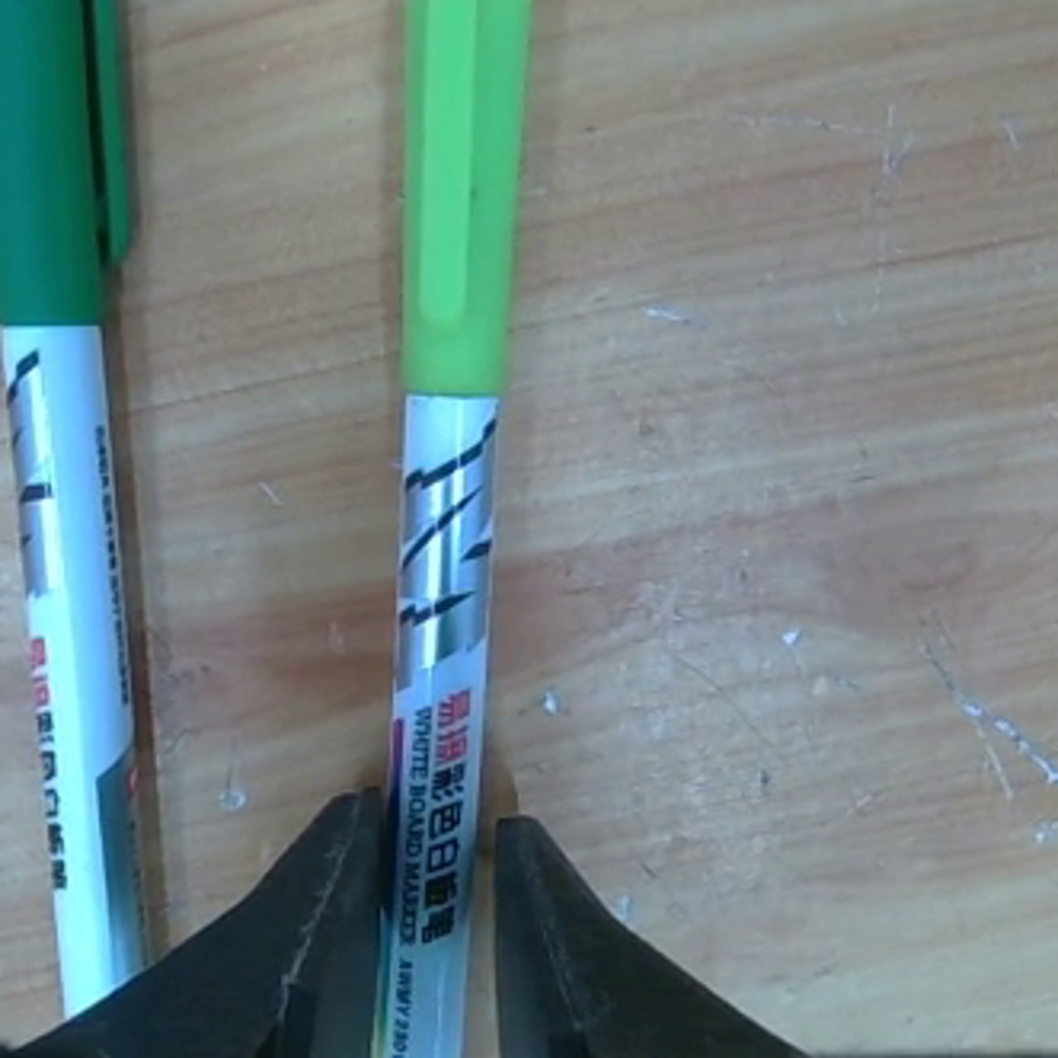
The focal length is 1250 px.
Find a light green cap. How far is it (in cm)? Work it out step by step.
Pixel: (468, 23)
Edges: (408, 184), (516, 185)
Size in pixels = sqrt((516 - 408)^2 + (185 - 184)^2) = 108 px
True size: about 1.1 cm
Distance from the camera = focal length * true size / size in pixels = 1250 * 1.1 / 108 = 12.7 cm
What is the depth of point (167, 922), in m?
0.153
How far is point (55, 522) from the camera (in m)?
0.130
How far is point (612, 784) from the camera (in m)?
0.152
